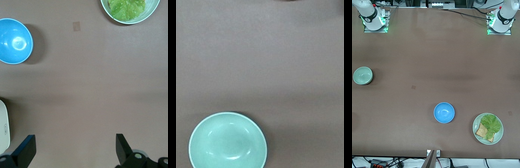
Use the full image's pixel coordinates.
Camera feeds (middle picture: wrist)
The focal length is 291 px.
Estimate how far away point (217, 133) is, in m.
0.541
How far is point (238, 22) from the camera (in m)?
0.525
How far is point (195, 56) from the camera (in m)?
0.536
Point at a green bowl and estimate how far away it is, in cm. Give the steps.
Pixel: (228, 149)
Opposite edges: (188, 150), (267, 150)
Span in the image = 267 - 188 = 79 px
True span: about 13.8 cm
Depth = focal length * true span / span in the image = 291 * 13.8 / 79 = 50.8 cm
